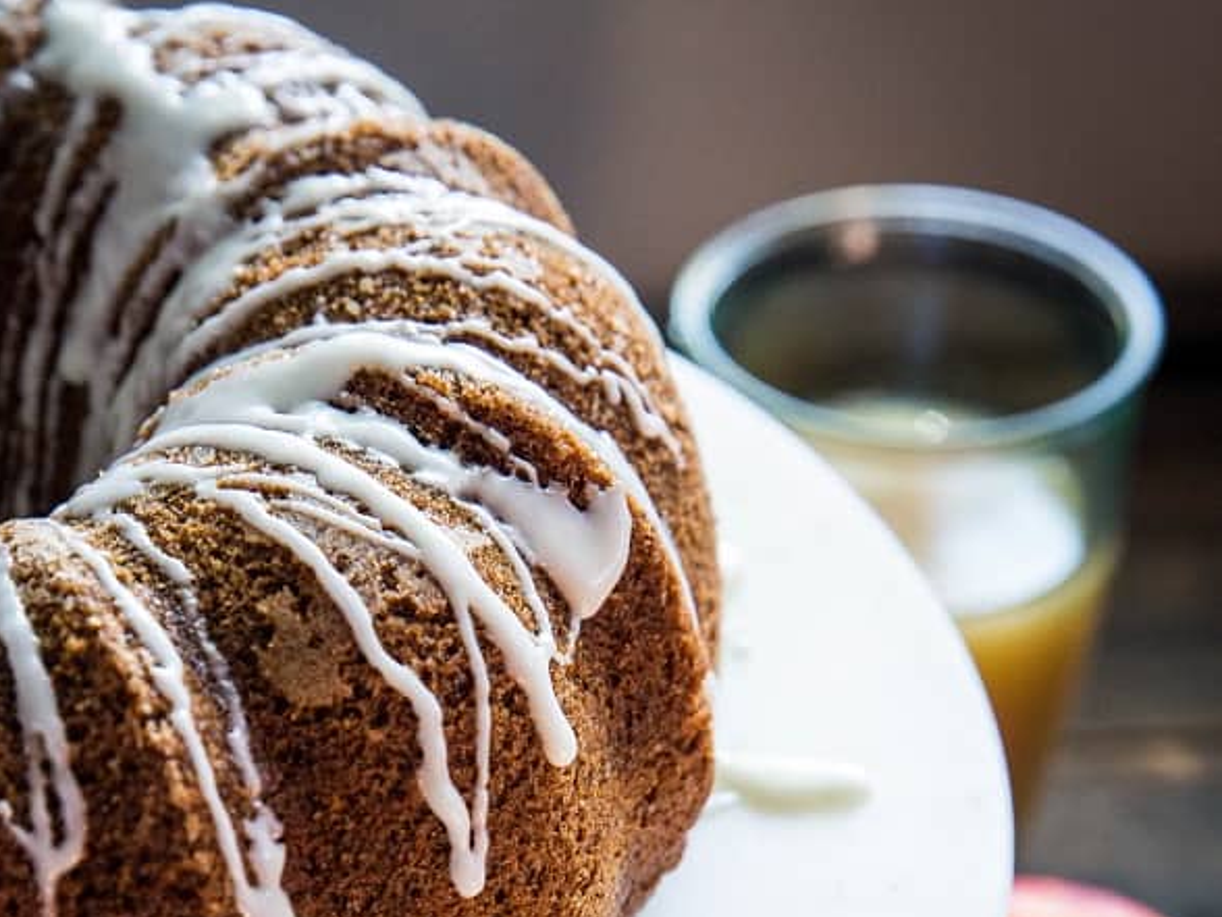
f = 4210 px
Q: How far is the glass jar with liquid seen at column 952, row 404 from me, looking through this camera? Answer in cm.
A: 73.8
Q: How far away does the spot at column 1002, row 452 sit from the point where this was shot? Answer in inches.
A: 26.9
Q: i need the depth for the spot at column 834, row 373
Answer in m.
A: 0.740
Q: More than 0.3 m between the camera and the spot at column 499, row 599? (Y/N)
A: Y
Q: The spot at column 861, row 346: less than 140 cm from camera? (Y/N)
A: Y
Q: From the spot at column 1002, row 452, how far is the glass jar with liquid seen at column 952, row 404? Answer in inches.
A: 2.3
